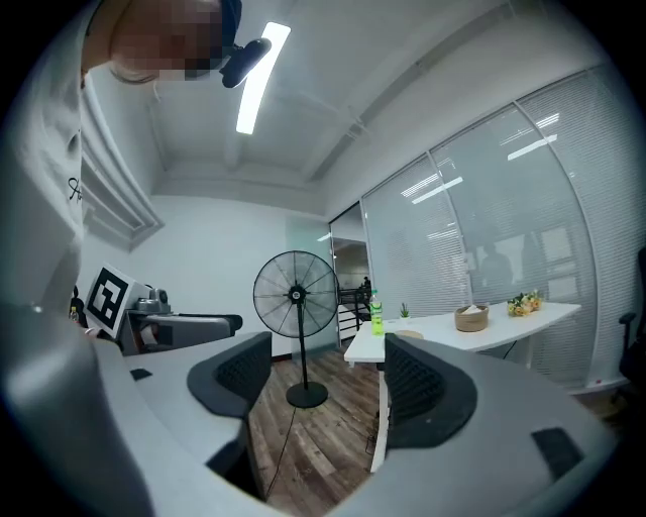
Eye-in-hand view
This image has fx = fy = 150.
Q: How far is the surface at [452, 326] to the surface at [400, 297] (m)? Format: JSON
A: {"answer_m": 1.02}
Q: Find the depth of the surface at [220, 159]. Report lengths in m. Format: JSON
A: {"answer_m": 2.11}
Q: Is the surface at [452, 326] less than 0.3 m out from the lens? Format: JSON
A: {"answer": false}
